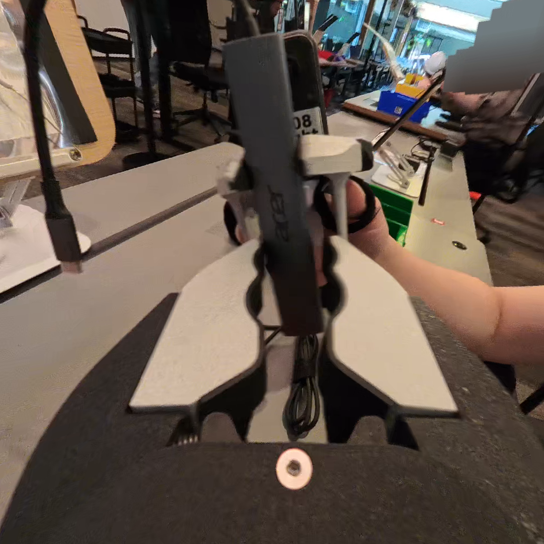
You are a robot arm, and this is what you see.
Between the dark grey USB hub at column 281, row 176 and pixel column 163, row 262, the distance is 361 mm.
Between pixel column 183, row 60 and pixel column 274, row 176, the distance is 3117 mm.
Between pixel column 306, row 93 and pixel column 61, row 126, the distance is 280 mm.
